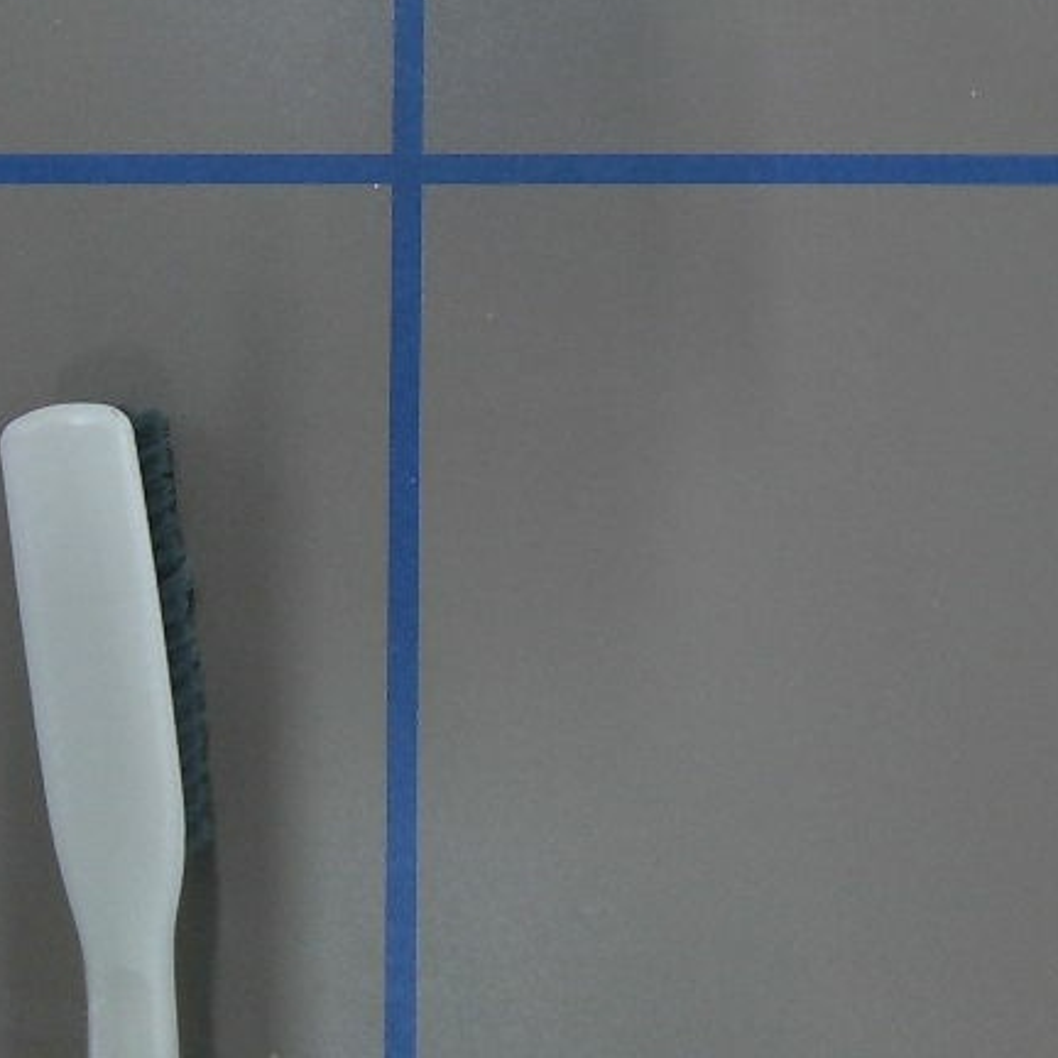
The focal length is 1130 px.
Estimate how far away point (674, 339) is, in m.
0.37
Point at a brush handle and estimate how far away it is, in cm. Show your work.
Location: (67, 456)
Endpoints: (37, 741), (173, 723)
Size in the image = sqrt((173 - 37)^2 + (741 - 723)^2) = 137 px
Physical size: about 3.8 cm
Distance from the camera = focal length * physical size / size in the image = 1130 * 3.8 / 137 = 31.3 cm
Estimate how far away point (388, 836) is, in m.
0.37
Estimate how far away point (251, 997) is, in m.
0.37
